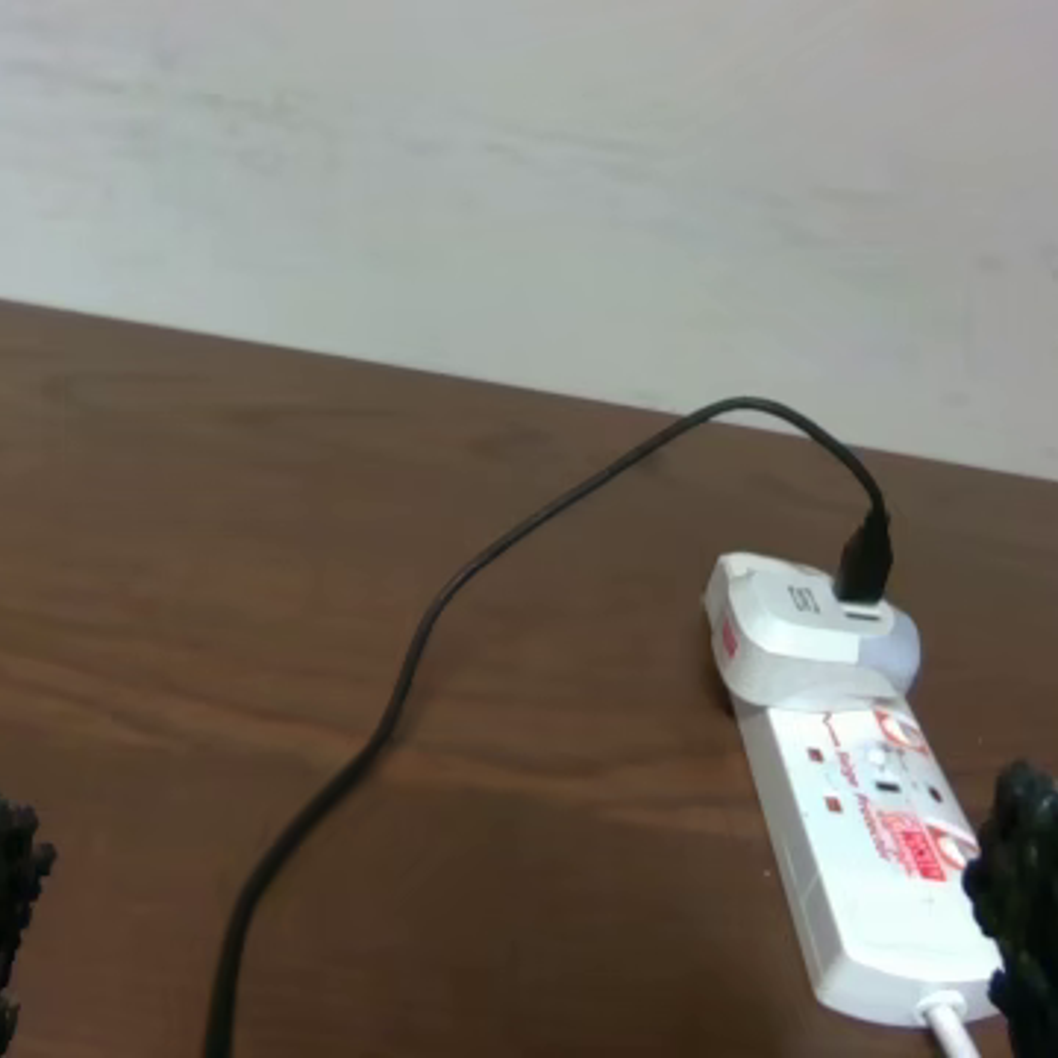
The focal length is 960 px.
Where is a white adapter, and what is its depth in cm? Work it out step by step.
Location: (818, 656)
Opposite edges: (769, 819), (938, 768)
Apparent size = √((938 − 769)² + (819 − 768)²) = 177 px
Real size ≈ 6.3 cm
Depth = focal length × real size / apparent size = 960 × 6.3 / 177 = 34.2 cm
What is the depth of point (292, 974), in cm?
25.4
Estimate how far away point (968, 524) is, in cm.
55.4
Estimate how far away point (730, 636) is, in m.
0.353
